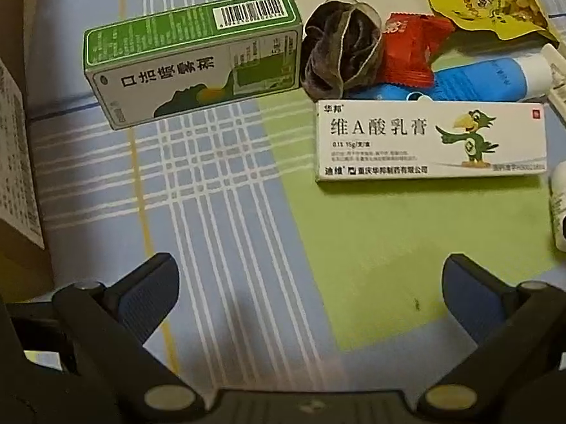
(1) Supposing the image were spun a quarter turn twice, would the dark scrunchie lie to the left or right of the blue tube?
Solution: right
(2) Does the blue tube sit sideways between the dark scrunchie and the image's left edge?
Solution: no
